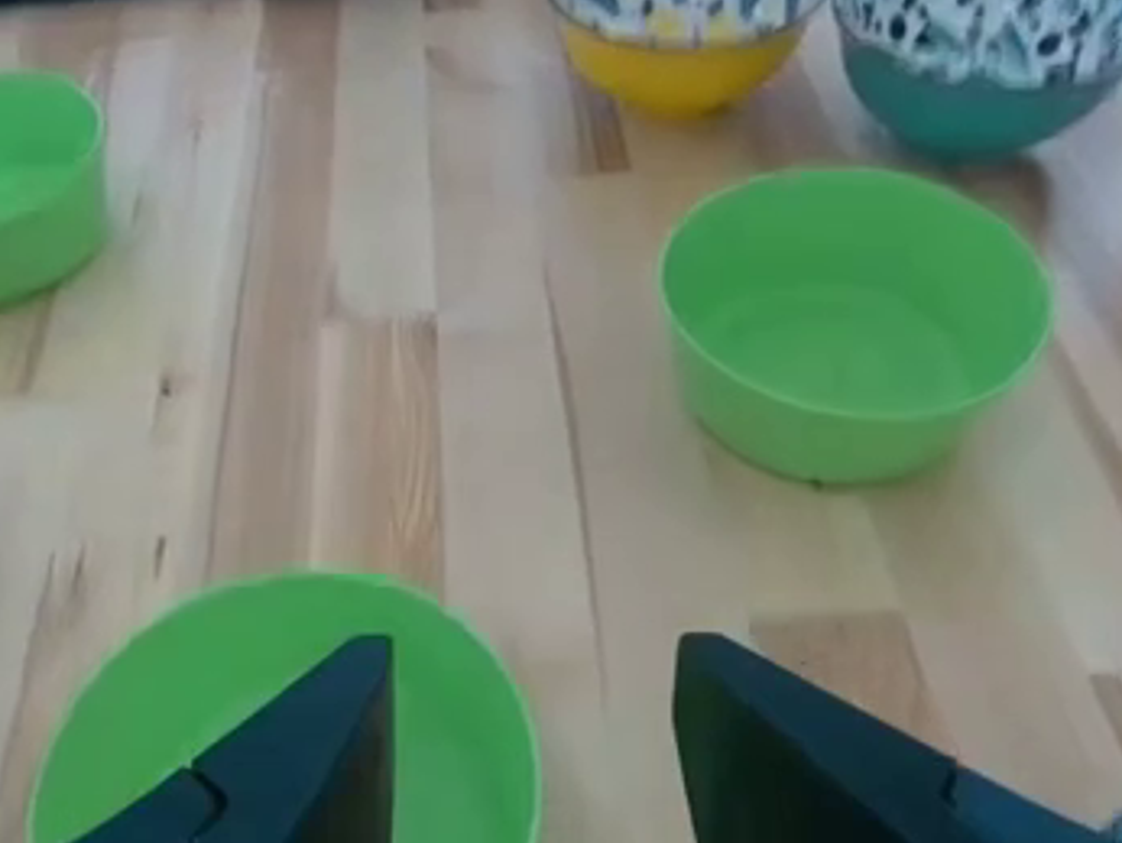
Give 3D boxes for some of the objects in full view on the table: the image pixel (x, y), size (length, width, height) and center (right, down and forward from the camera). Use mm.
green bowl: [831, 325], [117, 114, 44], [94, -28, 366] mm

